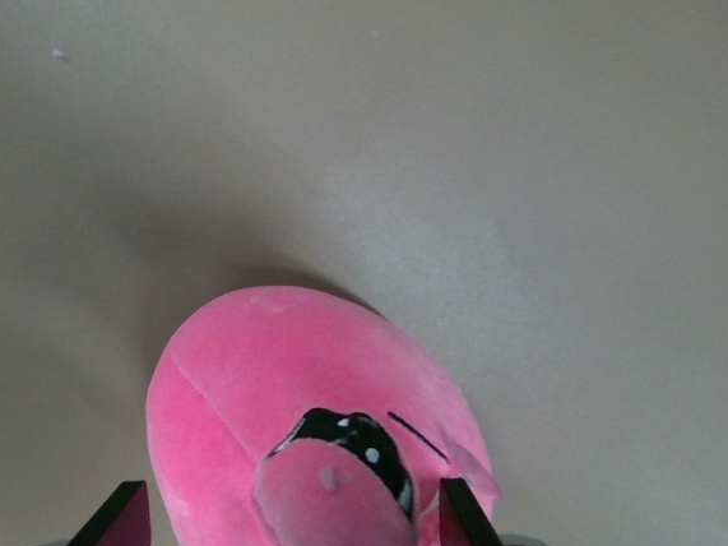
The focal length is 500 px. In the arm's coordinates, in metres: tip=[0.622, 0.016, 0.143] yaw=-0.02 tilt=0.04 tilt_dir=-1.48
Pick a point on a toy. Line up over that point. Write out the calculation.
Toy: at (298, 434)
Going straight down, the gripper lands at: (294, 485)
Error right in the picture: about 0.001 m
Error up in the picture: about 0.009 m
Picture right, in the arm's axes = (cos(yaw), sin(yaw)) = (cos(-0.02), sin(-0.02)) = (1.000, -0.020)
Picture up, in the arm's axes = (-sin(yaw), cos(yaw)) = (0.020, 1.000)
Move = error right * picture right + error up * picture up = 0.001 * (1.000, -0.020) + 0.009 * (0.020, 1.000) = (0.001, 0.009) m
Target = tip + move = (0.622, 0.016) + (0.001, 0.009) = (0.623, 0.025) m
Length of the move = sqrt(0.001^2 + 0.009^2) = 0.009 m
Lined up before moving (within 0.02 m)? 0.009 < 0.02, so yes
